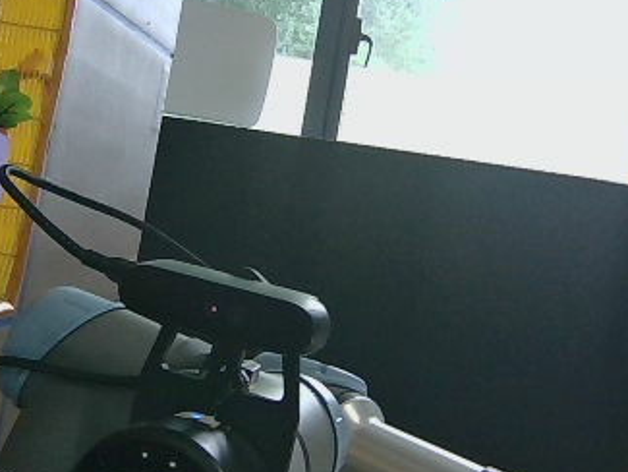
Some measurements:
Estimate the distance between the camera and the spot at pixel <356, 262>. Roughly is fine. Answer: Approx. 2.3 metres
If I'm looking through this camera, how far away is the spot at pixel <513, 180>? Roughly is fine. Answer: Approx. 2.3 metres
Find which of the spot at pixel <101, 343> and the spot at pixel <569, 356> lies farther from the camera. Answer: The spot at pixel <569, 356>
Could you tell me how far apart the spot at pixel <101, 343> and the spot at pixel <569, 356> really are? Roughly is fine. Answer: Approx. 1.9 metres
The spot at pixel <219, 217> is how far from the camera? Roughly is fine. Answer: Approx. 2.3 metres
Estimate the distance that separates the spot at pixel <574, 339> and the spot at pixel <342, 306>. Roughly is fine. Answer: Approx. 0.6 metres
